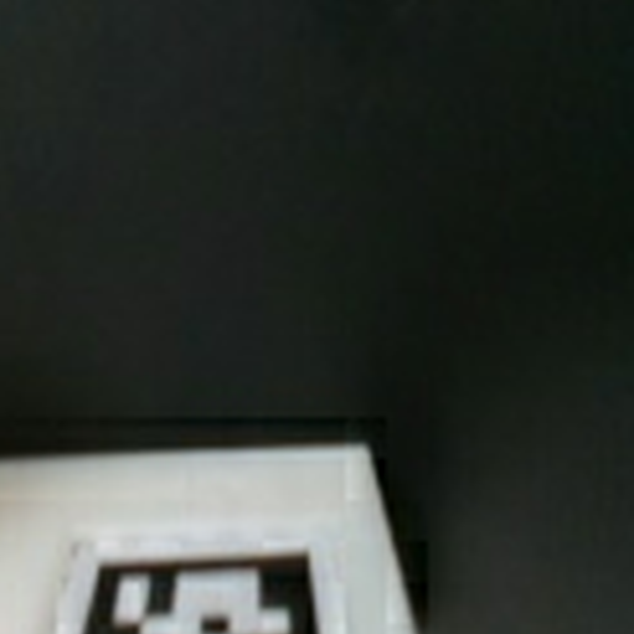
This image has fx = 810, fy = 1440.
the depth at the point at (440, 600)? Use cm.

10 centimeters

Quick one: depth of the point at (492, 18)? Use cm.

9 centimeters

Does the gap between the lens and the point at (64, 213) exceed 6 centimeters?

yes

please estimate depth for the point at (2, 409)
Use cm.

10 centimeters

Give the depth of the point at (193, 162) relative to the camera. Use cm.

9 centimeters

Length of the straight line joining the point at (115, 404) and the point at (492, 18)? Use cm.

5 centimeters

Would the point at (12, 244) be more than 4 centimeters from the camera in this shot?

yes

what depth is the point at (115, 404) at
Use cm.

10 centimeters

